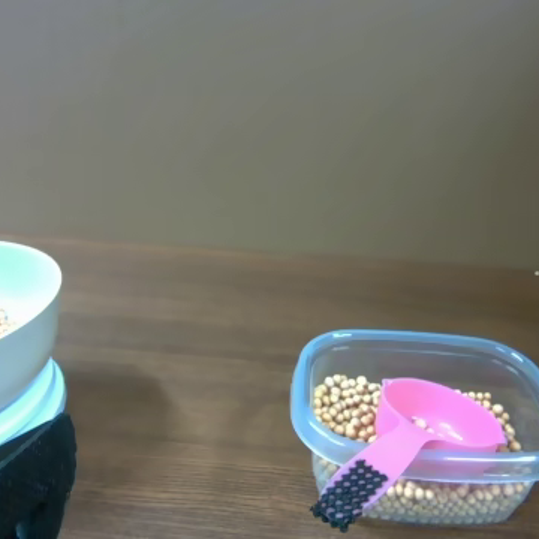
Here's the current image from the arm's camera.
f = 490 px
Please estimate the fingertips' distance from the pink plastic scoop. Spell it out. Twenty-four centimetres.
